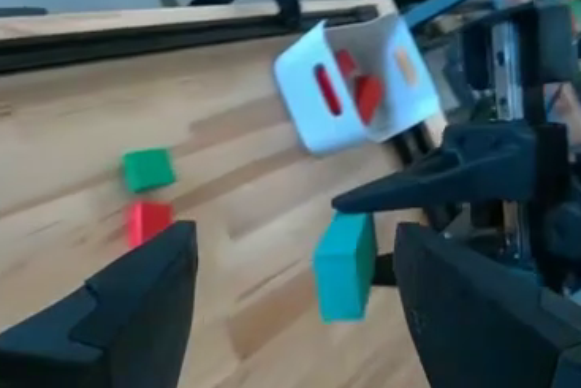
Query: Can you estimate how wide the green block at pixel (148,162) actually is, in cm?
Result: 3.9 centimetres
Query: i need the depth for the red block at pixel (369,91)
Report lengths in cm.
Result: 64.7 centimetres
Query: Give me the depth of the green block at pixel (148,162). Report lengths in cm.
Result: 40.3 centimetres
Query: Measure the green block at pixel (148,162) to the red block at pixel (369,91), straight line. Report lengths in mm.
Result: 345 millimetres
